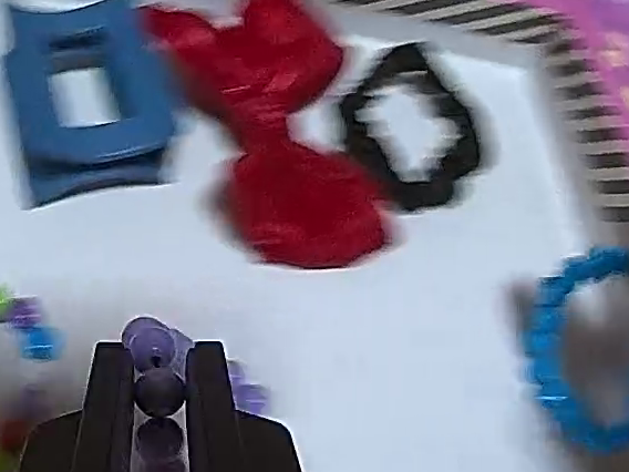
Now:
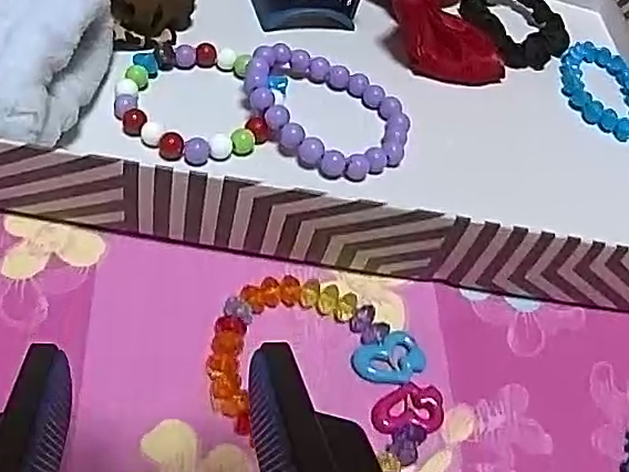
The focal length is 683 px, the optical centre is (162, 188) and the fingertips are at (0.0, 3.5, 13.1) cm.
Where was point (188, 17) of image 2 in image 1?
out of view
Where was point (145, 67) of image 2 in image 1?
out of view
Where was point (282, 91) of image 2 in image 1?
[43, 357]
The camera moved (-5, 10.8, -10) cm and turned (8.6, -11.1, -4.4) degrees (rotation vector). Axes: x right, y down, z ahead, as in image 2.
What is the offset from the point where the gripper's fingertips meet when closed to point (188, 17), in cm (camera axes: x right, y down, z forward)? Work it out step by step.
Same point in image 1: out of view, so can't triangulate
Estimated depth ≈ 30.6 cm
Right of the camera = (x - centre x) × depth / focal length = (188 - 162) × 30.6 / 683 = 1.2 cm
Down from the camera = (y - centre y) × depth / focal length = (17 - 188) × 30.6 / 683 = -7.7 cm
From the fingertips = (right, down, depth) - fingertips = (1.2, -7.7, 30.6) - (0.0, 3.5, 13.1) = (1.2, -11.2, 17.5) cm
Would closing now pinch that exact spot? no
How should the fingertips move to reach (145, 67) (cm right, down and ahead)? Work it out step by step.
Same point in image 1: out of view, so can't triangulate
Estimated depth ≈ 27.9 cm
Right of the camera = (x - centre x) × depth / focal length = (145 - 162) × 27.9 / 683 = -0.7 cm
Down from the camera = (y - centre y) × depth / focal length = (67 - 188) × 27.9 / 683 = -4.9 cm
From the fingertips = (right, down, depth) - fingertips = (-0.7, -4.9, 27.9) - (0.0, 3.5, 13.1) = (-0.7, -8.4, 14.8) cm
Would closing now pinch that exact spot? no
